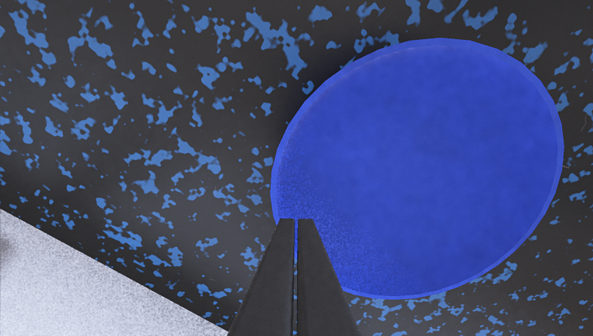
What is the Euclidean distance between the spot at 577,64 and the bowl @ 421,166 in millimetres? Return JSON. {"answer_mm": 107}
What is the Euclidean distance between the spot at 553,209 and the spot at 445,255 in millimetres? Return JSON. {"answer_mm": 97}
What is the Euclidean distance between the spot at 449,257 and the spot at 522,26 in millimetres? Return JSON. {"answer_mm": 146}
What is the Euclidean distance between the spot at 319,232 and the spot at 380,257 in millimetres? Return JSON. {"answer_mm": 48}
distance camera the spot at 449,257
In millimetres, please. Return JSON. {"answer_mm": 197}
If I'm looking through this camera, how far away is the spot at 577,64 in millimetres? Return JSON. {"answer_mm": 179}
